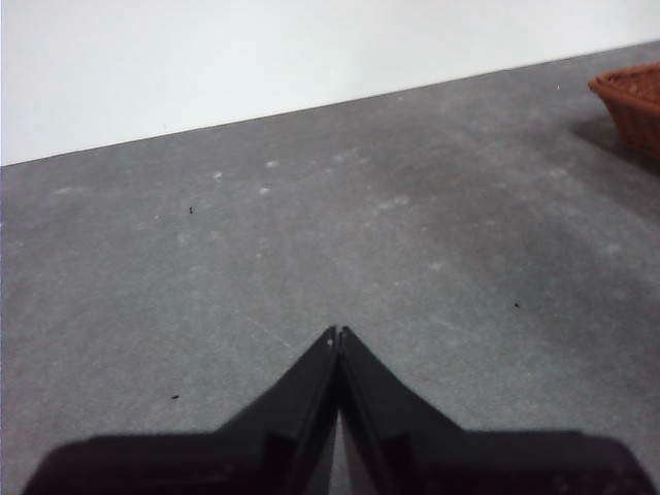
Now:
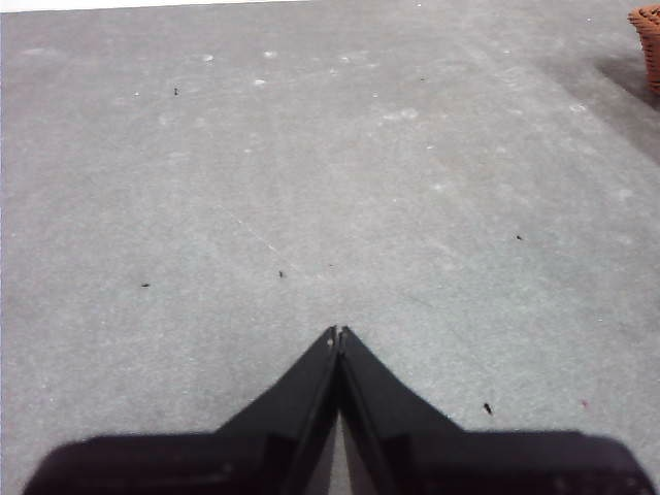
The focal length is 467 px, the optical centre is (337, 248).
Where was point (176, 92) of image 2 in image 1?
[191, 210]
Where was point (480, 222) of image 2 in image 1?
[478, 294]
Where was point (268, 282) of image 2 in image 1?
hidden
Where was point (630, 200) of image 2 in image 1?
[618, 254]
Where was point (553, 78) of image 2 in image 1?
[531, 148]
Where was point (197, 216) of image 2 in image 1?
[217, 323]
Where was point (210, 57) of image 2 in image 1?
[219, 174]
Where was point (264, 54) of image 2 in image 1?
[266, 164]
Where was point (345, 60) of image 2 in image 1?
[340, 159]
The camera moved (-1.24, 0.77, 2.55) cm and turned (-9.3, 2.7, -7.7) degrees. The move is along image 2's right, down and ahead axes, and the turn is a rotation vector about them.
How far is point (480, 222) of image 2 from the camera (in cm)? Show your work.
In image 1: (478, 294)
Lens distortion: small
With the camera's turn undone = (478, 294) rotated by (9.3, -2.7, 7.7) degrees = (451, 235)
Shift in x = 451 - 480 = -29 px
Pixels from centre = 451 - 337 = 114 px
Depth = (focal length · move right - pixels from centre · move ahead) / shift = (467 · (-1.24) - 114 · 2.55) / (-29) = (-579.08 - 290.7) / (-29) = -869.78 / (-29) = 30.0 cm
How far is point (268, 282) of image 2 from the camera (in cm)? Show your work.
In image 1: hidden, so can't triangulate
Estimated depth ≈ 26.0 cm
